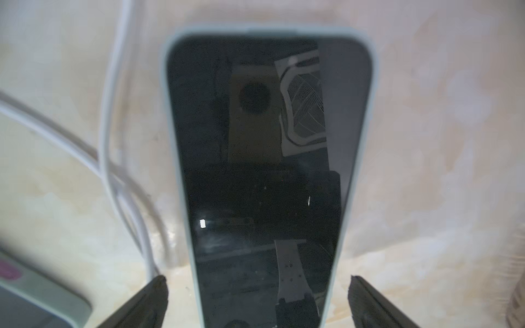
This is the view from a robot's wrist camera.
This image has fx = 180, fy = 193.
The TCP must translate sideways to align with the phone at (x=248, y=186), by 0.6 centimetres to the left.
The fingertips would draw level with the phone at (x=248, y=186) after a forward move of 0.9 centimetres.
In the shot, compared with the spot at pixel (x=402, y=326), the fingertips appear higher.
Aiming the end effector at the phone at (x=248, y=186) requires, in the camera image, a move up.
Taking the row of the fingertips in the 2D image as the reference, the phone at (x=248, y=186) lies above it.
